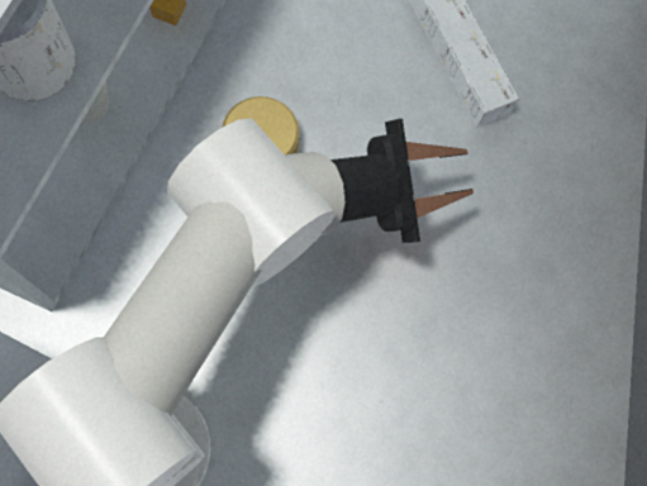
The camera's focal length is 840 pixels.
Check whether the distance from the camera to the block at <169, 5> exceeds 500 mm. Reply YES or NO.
YES

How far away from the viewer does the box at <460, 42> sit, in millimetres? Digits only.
943

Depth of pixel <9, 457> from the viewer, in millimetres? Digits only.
717

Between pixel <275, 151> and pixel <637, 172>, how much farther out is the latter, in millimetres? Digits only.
279

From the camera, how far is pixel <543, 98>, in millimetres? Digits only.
977

